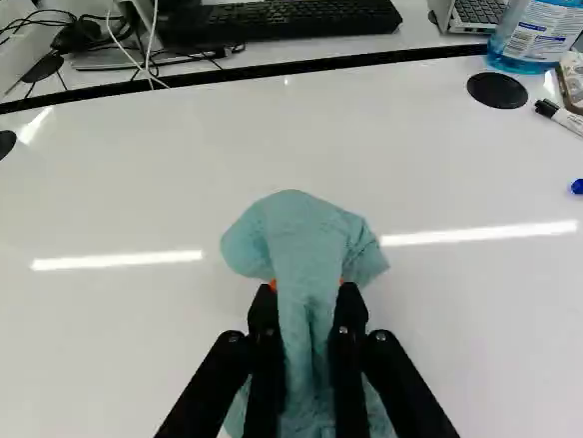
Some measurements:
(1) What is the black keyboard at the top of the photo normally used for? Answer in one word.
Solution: Typing
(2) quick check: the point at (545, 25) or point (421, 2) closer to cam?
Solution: the point at (545, 25)
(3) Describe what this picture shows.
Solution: A black gripper reaches over a shiny white table with a teal cloth between its jaws, with computer equipment and a bottle of blue liquid in the background.
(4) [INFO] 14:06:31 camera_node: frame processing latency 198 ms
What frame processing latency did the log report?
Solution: The log reported a frame processing latency of 198 ms.
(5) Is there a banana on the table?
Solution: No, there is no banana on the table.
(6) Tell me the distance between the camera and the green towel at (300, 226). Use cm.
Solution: 14.8 centimetres
